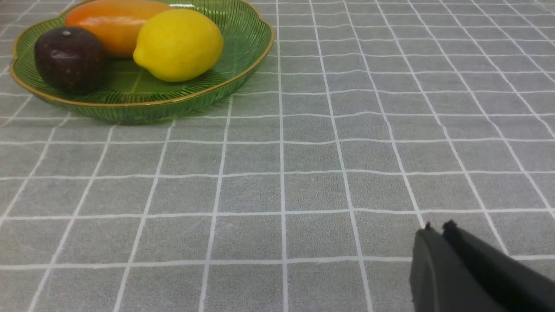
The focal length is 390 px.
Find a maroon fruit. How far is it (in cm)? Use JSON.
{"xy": [70, 52], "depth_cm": 34.7}
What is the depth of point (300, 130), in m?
0.348
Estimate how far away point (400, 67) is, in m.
0.433
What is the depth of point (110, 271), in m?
0.242
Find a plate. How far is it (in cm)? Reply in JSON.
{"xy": [151, 104], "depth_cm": 30.8}
